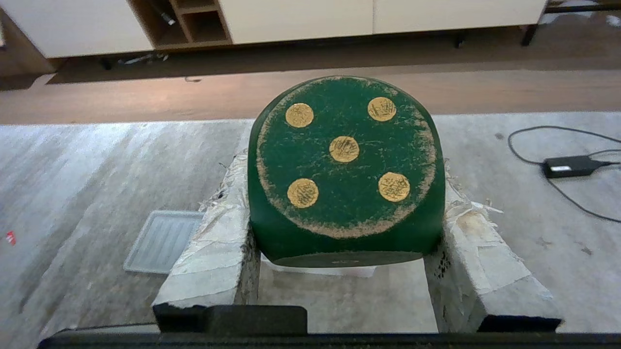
point (501, 97) vs point (124, 230) depth delta:
16 cm.
